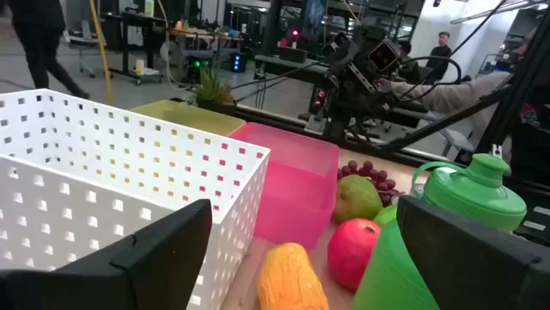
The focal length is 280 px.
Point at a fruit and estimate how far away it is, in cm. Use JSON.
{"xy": [354, 239], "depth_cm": 28.8}
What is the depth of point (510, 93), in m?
0.61
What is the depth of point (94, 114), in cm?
31.8
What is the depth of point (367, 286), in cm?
18.8
